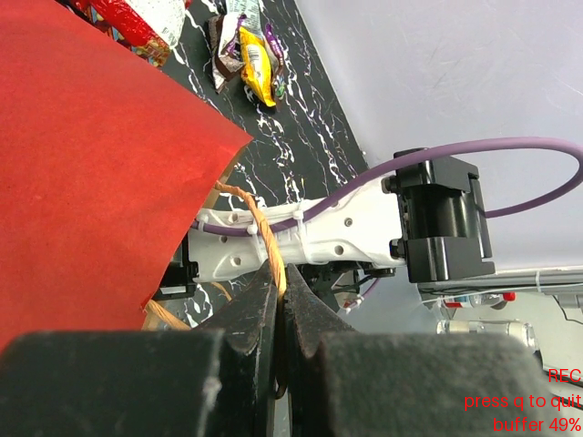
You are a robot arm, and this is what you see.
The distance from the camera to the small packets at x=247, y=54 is 21.8 in.
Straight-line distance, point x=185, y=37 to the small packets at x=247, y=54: 3.8 in.
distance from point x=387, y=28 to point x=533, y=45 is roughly 9.8 in
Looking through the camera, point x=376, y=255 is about 9.6 in away.
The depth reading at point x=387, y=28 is 26.9 in.
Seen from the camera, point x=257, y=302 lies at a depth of 3.8 in.
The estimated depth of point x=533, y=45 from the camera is 22.5 in.
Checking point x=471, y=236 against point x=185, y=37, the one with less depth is point x=471, y=236.
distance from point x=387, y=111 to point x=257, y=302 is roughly 29.5 in
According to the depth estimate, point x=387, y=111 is 30.0 in from the camera.
